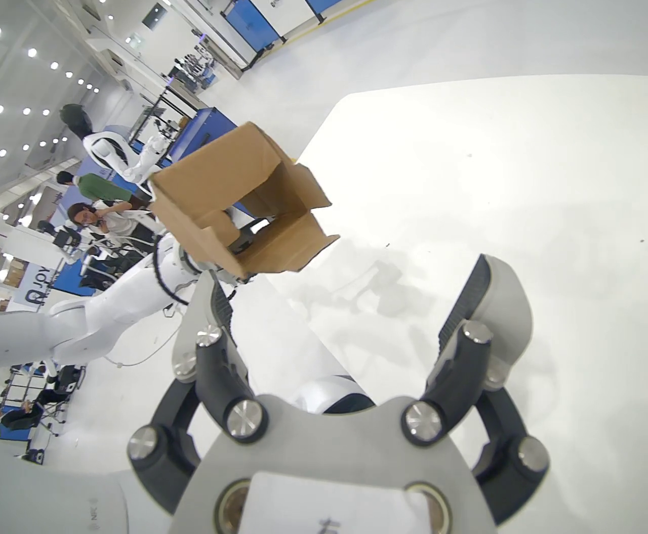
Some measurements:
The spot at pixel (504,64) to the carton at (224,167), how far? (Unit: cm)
192.2 centimeters.

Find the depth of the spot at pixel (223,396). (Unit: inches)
2.6 inches.

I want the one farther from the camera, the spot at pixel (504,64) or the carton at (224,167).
The spot at pixel (504,64).

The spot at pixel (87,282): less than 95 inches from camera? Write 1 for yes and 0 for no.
0

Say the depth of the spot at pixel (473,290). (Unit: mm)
91 millimeters.

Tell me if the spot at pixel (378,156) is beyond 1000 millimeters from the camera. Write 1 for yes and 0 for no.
0

